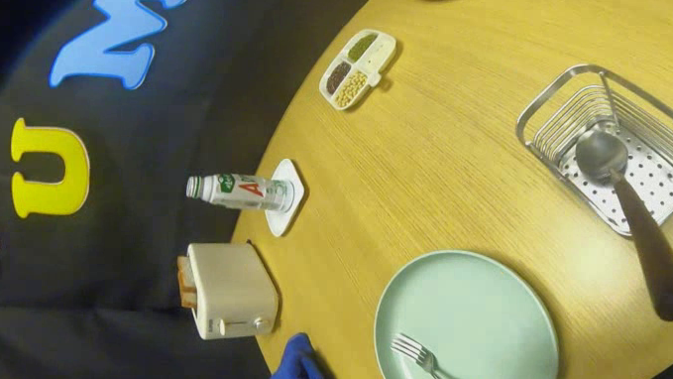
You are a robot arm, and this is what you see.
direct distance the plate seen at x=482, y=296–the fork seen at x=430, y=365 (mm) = 103
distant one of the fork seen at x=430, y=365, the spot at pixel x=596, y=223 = fork seen at x=430, y=365
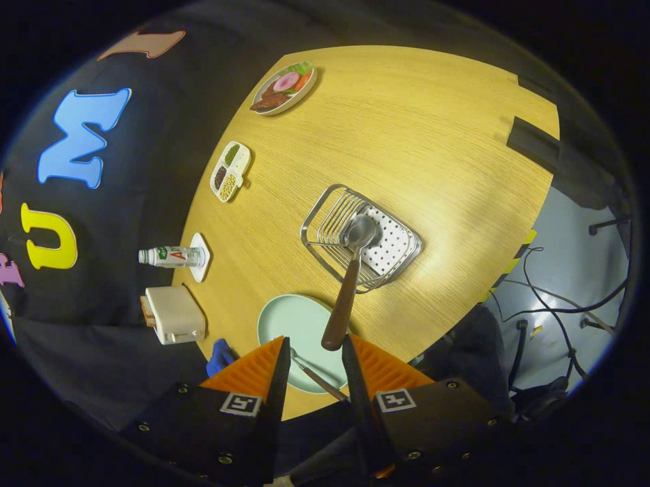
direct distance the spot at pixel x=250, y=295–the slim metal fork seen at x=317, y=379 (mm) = 238
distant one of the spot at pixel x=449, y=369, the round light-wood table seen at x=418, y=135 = spot at pixel x=449, y=369
